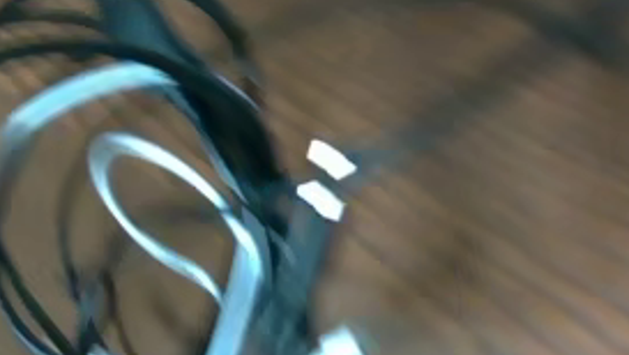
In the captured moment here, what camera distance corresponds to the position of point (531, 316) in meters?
0.308

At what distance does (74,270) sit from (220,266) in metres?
0.090

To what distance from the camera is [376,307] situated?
1.081ft

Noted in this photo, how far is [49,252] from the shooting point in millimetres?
402

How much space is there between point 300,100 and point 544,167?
0.371 feet

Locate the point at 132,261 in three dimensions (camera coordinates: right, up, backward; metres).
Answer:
(-0.095, -0.043, -0.380)

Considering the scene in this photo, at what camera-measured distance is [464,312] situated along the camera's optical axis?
31.7 cm

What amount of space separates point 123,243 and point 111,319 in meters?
0.041

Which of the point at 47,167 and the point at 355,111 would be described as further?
the point at 47,167

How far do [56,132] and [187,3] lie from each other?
10.5cm

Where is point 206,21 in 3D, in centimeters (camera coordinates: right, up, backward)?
(-5.9, 8.2, -40.6)

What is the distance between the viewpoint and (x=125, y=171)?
39.8 centimetres

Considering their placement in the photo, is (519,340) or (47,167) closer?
(519,340)

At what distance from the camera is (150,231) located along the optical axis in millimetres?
381

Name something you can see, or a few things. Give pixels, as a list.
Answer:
- white cable (231, 319)

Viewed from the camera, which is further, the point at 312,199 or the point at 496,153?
the point at 312,199

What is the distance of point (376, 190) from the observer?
0.346 metres

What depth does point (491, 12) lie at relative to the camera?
35.2 cm
